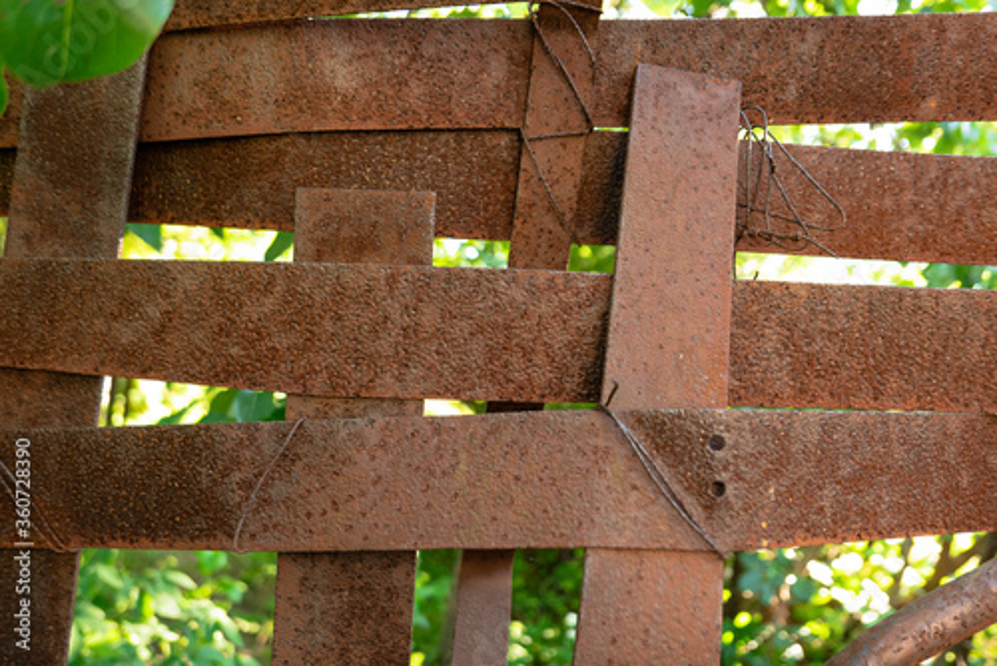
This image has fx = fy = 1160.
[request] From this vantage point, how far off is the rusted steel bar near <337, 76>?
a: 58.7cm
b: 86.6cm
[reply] b
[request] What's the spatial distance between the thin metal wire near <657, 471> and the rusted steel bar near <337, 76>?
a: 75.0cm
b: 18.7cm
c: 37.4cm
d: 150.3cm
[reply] c
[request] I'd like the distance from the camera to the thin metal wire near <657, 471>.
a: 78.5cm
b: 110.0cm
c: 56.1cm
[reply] a
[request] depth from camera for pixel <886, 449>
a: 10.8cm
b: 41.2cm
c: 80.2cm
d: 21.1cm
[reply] c
